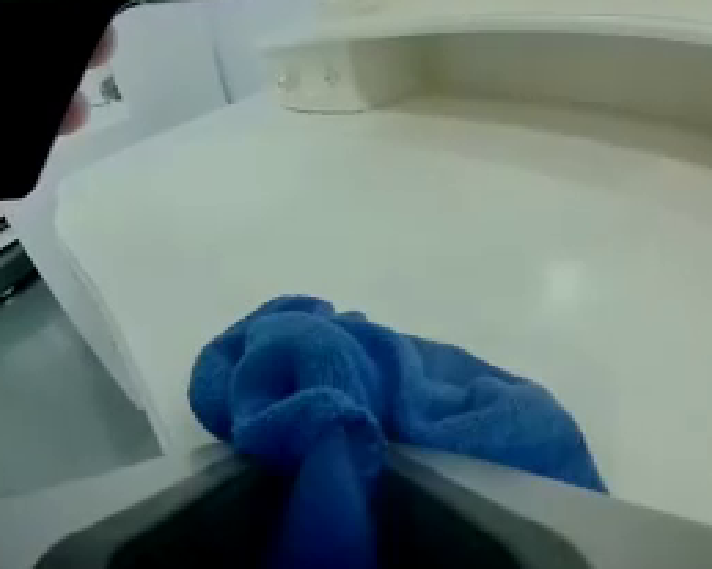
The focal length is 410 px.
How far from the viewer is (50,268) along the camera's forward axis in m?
0.82

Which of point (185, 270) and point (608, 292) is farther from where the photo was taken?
point (185, 270)

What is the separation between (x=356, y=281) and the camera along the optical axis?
20.8 centimetres

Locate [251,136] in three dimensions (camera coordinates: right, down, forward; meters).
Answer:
(-0.118, -0.169, 0.444)

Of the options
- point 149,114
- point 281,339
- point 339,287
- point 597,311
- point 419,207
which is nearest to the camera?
point 281,339

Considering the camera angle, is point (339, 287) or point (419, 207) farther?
point (419, 207)

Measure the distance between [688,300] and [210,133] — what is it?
51.5cm

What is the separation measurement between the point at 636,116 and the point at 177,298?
0.37 m

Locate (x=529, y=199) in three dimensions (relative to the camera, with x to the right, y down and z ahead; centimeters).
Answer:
(10.3, -4.9, 23.4)

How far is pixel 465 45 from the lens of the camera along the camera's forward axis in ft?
1.25

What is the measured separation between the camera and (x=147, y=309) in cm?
21.9

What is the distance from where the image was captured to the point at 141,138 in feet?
2.82

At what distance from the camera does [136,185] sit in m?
0.40

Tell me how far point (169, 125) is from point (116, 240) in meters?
0.72

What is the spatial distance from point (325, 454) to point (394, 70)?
0.42 meters

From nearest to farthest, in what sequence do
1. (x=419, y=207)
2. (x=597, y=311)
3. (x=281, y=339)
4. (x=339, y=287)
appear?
(x=281, y=339)
(x=597, y=311)
(x=339, y=287)
(x=419, y=207)

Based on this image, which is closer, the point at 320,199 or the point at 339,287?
the point at 339,287

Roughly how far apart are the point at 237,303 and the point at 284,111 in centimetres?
37.7

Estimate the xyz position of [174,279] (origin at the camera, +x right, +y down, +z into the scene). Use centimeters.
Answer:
(-11.0, -0.2, 24.0)

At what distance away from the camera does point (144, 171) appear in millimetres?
427

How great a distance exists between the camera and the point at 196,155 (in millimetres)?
430

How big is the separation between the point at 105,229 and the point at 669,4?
496 millimetres

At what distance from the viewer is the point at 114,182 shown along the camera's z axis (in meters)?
0.42
